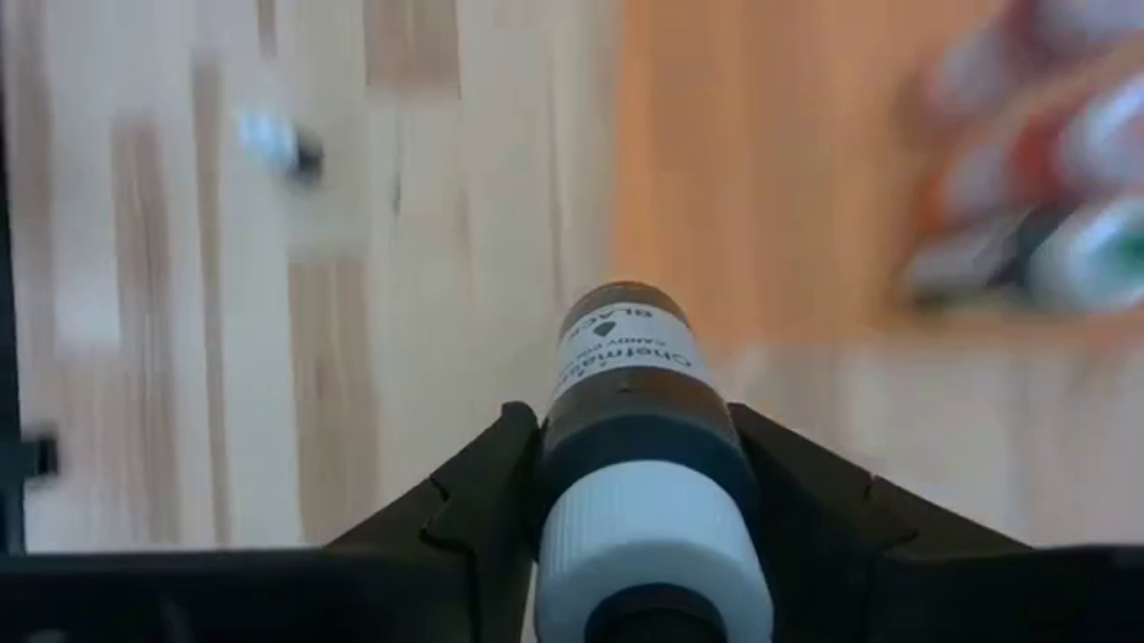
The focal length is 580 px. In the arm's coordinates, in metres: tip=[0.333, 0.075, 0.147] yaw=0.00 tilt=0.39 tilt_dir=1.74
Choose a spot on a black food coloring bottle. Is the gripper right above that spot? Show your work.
Black food coloring bottle: pixel (630, 402)
Going straight down, the gripper lands at: (630, 424)
Gap right in the image ≈ -0.001 m
Gap up in the image ≈ 0.007 m
Image right, in the arm's axes = (cos(yaw), sin(yaw)) = (cos(0.00), sin(0.00)) = (1.000, 0.000)
Image up, in the arm's axes = (-sin(yaw), cos(yaw)) = (0.000, 1.000)
Move = gap right × image right + gap up × image up = -0.001 × (1.000, 0.000) + 0.007 × (0.000, 1.000) = (-0.001, 0.007) m
New position = tip + move = (0.333, 0.075) + (-0.001, 0.007) = (0.332, 0.082) m
Length of the move = √((-0.001)² + 0.007²) = 0.007 m
Lined up (within 0.02 m)? 0.007 < 0.02, so yes
